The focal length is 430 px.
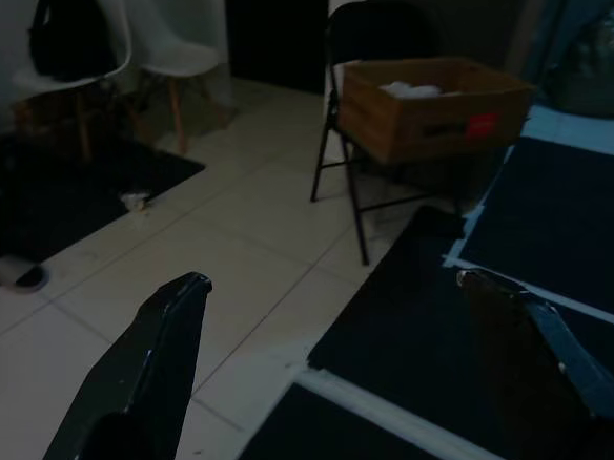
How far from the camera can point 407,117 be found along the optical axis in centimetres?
104.3

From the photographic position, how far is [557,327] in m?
0.076

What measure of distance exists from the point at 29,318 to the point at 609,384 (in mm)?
1402

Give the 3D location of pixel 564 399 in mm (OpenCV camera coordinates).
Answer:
(41, 27, 69)

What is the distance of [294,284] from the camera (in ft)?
4.331

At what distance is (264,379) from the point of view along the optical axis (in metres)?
1.059

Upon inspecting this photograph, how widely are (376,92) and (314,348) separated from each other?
0.677 metres

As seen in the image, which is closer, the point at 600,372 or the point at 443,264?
the point at 600,372

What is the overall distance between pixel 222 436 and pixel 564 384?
1006 mm

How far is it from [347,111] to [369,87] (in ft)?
0.444

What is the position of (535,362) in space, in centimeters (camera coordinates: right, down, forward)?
(4.1, 2.4, 7.7)

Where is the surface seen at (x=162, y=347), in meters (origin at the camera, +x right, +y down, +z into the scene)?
(-0.025, 0.021, 0.076)

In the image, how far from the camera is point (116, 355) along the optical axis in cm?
7.4

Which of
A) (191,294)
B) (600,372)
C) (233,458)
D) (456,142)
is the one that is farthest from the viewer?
(456,142)

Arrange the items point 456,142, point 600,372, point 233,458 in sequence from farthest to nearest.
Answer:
point 456,142
point 233,458
point 600,372

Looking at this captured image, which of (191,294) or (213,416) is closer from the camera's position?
(191,294)

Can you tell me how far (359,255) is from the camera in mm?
1429

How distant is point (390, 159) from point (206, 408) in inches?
29.59

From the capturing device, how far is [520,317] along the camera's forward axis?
82 mm

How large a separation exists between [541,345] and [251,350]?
3.629 feet

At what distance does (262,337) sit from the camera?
1160 millimetres

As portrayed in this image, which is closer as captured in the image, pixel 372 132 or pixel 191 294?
pixel 191 294

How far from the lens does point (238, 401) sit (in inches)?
39.93
